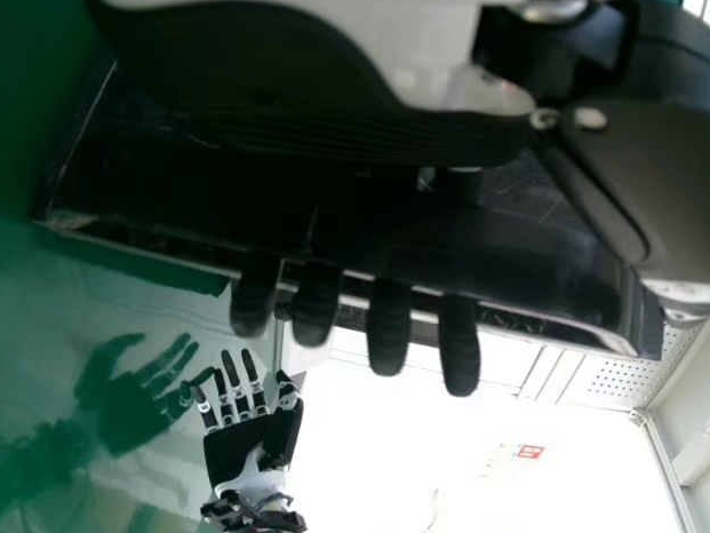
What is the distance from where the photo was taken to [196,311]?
0.389 meters

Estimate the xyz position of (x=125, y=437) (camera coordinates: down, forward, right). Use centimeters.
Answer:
(13.1, 30.0, -17.5)

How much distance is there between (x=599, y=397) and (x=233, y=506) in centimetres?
80.1

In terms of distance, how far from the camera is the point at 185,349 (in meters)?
0.384

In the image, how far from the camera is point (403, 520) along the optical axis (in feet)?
3.129

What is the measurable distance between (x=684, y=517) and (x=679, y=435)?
184mm

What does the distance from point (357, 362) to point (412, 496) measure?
1.322 feet

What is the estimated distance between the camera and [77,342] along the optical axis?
22.0cm

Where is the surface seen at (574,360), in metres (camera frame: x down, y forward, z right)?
(0.189, 0.809, 0.433)

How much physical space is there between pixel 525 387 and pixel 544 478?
13.96 inches

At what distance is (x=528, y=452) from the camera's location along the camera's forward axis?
93.7 centimetres

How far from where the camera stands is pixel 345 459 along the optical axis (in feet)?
3.101

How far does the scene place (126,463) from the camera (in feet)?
1.014

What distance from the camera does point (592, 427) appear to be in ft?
2.909

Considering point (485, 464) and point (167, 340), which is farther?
point (485, 464)

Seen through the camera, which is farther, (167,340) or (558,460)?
(558,460)

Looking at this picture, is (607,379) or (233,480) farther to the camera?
(607,379)

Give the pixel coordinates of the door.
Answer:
(516,235)
